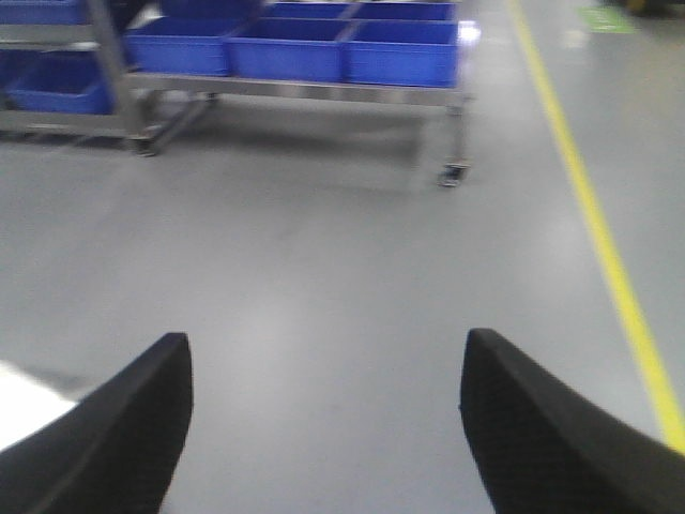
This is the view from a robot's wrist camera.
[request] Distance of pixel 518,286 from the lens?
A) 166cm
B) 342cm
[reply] A)
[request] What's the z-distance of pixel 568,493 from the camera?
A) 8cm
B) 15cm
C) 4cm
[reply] A)
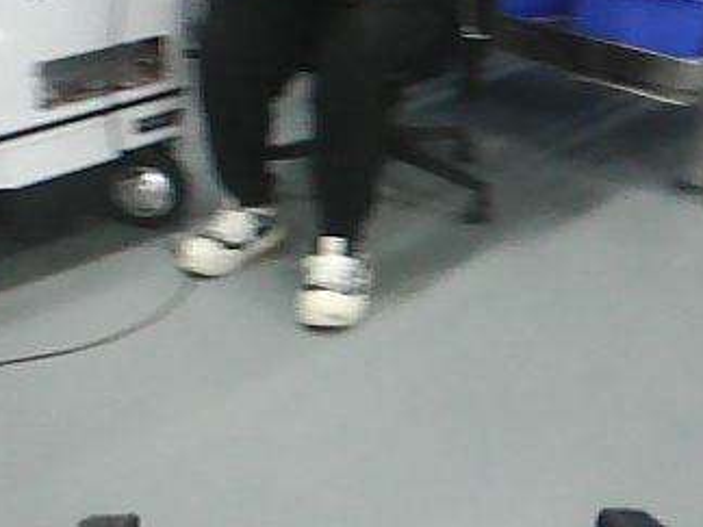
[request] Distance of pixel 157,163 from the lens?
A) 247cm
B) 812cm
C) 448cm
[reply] A)
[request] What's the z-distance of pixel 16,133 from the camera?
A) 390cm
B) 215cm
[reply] B)
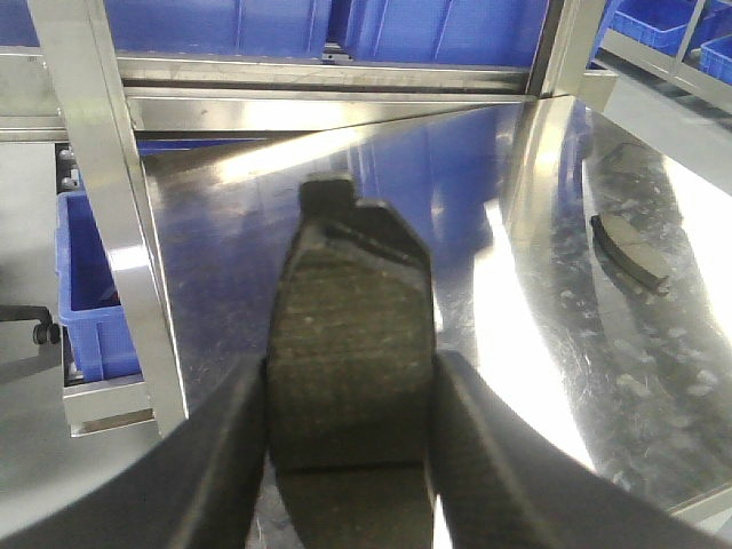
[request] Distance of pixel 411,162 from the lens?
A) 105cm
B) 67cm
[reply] B)
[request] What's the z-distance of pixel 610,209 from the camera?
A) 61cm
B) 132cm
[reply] A)
